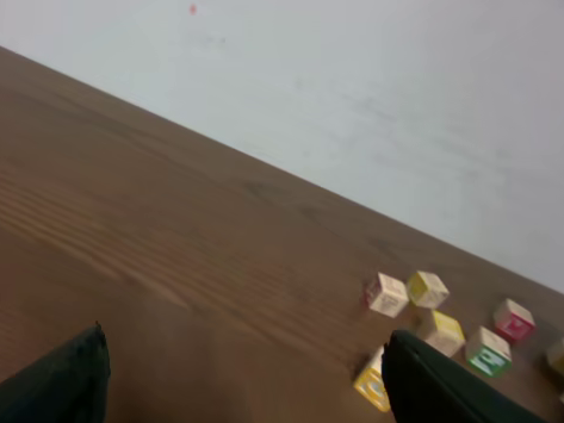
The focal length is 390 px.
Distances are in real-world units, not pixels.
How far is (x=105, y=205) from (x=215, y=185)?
15.6 centimetres

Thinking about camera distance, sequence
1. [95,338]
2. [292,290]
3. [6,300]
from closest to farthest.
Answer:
[95,338], [6,300], [292,290]

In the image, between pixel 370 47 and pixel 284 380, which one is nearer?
pixel 284 380

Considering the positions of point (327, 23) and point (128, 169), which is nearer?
point (128, 169)

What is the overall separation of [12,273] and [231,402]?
186 mm

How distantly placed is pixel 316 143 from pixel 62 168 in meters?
0.358

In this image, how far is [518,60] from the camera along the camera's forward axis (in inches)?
20.79

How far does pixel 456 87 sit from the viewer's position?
21.59 inches

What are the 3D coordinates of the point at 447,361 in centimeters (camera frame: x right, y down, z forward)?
(3.2, 2.9, 7.7)

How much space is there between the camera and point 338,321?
1.246 ft

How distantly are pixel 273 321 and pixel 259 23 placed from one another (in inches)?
15.83

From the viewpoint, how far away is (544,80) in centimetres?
53.7

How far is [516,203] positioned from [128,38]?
0.636 m

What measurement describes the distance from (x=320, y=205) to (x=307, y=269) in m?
0.165

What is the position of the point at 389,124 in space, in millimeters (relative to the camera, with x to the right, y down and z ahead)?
(154, -127, 579)

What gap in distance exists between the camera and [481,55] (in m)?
0.528

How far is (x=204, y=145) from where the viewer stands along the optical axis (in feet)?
1.913

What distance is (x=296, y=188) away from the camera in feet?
1.936

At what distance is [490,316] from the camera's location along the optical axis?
511 millimetres

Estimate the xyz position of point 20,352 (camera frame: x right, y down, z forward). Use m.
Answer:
(-0.165, 0.089, 0.228)

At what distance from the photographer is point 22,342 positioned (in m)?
0.233

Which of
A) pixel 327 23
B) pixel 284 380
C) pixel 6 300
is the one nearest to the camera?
pixel 6 300
